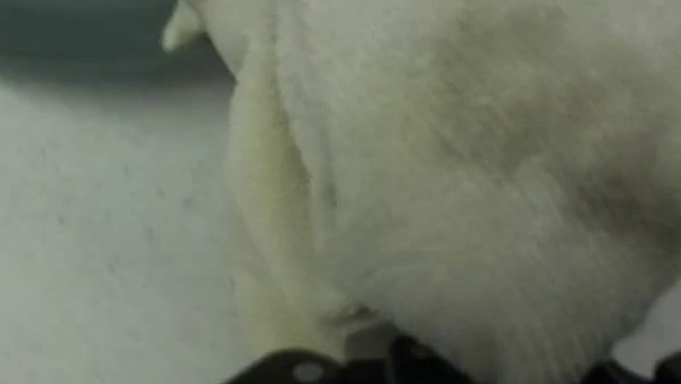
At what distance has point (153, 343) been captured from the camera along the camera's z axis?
0.303m

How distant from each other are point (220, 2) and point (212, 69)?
0.285 feet

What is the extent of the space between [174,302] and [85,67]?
94 mm

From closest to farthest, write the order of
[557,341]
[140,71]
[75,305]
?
[557,341]
[140,71]
[75,305]

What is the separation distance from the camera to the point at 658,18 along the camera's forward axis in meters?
0.130

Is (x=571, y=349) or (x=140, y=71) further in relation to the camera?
(x=140, y=71)

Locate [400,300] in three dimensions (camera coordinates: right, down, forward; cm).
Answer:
(0.9, 1.6, 12.7)

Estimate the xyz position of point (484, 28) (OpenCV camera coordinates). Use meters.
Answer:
(0.022, -0.025, 0.129)

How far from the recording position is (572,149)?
0.413 ft

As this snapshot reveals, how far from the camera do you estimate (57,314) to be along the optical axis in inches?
11.67

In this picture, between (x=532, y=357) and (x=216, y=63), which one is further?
(x=216, y=63)

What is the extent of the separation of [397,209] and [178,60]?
0.153m

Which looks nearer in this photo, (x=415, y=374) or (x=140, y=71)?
(x=415, y=374)

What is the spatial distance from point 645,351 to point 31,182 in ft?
0.753

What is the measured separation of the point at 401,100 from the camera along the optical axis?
12.7cm

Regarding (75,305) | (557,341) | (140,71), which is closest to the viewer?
(557,341)

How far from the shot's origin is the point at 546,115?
12.6 cm

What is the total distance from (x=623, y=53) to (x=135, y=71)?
0.171 meters

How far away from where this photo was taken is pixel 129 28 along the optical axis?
0.236 meters

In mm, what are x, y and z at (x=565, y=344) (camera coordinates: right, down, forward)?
(32, 22, 122)

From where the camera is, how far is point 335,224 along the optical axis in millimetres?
133

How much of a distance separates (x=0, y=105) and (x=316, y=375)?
188 mm

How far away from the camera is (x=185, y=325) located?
0.300 m
